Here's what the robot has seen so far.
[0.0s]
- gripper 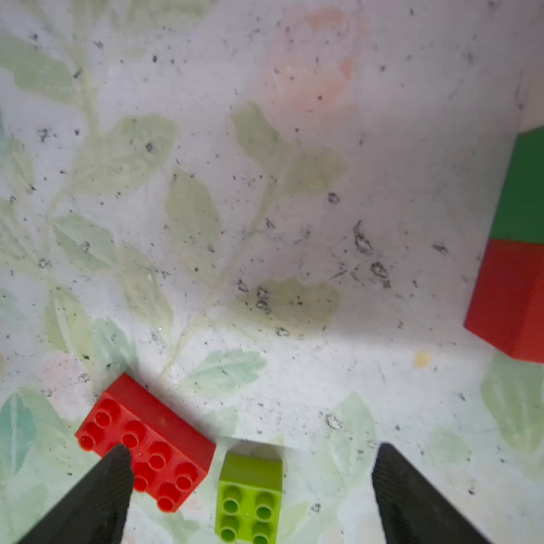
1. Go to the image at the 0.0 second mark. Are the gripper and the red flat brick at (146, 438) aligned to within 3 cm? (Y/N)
N
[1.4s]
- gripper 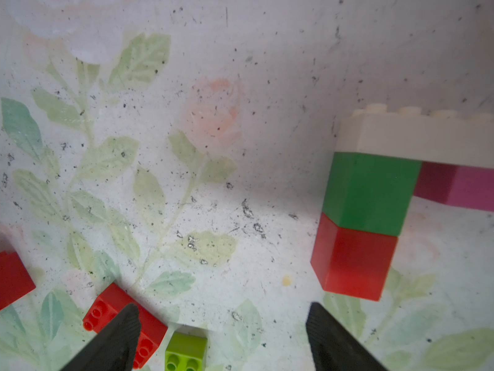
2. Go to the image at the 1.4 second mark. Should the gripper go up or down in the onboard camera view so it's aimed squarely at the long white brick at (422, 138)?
up
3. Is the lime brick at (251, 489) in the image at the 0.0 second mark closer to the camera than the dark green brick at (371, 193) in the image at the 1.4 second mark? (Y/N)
N
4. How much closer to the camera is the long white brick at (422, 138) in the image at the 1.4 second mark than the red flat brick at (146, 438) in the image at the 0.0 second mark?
4.9 cm
